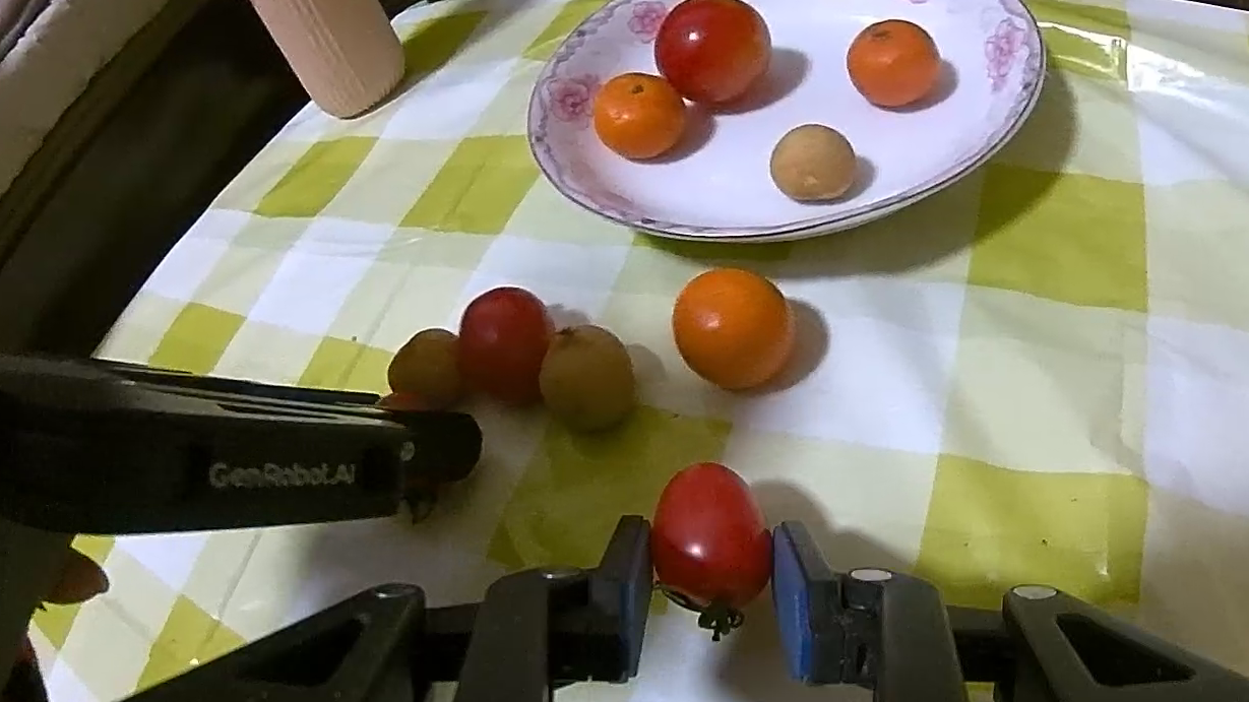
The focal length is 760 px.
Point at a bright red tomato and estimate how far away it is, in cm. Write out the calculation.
Pixel: (710, 535)
Edge pixels: (659, 496), (763, 590)
Span in the image = √((763 − 659)² + (590 − 496)²) = 140 px
Actual span ≈ 2.7 cm
Depth = focal length × actual span ÷ span in the image = 760 × 2.7 ÷ 140 = 14.7 cm
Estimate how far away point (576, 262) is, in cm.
26.0
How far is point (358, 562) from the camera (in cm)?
20.9
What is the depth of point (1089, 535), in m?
0.164
